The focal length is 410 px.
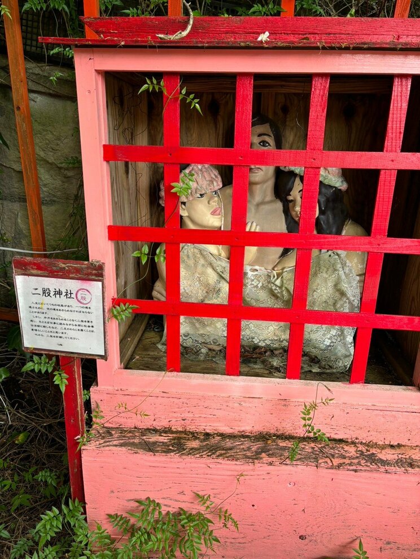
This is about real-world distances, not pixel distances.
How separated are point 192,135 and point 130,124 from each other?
1.30ft

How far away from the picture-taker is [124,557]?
159 centimetres

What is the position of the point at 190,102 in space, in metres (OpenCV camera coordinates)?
(-0.11, -1.00, 2.35)

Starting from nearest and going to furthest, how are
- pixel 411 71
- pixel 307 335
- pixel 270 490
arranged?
pixel 411 71 < pixel 270 490 < pixel 307 335

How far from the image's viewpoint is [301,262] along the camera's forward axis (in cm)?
156

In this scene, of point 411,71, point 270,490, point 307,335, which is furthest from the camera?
point 307,335

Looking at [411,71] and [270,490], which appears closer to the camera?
[411,71]

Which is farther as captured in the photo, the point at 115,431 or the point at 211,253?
the point at 211,253

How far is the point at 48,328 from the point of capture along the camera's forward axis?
1.51 metres

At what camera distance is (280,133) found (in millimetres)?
2174

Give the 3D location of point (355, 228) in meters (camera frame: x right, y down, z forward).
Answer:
(0.75, -0.26, 2.14)

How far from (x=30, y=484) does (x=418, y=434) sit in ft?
6.13

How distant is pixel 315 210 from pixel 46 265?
97cm

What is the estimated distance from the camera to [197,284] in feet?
6.83

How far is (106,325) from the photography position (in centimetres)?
149

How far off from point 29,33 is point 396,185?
2216 mm

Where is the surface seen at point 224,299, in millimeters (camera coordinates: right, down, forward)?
(73, 104, 2107)

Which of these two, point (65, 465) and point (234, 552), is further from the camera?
point (65, 465)

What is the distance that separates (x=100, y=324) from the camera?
4.84 feet

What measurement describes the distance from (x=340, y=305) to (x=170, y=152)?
3.58 ft

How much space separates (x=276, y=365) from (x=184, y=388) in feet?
1.76

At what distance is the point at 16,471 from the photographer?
215 centimetres

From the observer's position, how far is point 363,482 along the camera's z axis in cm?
161
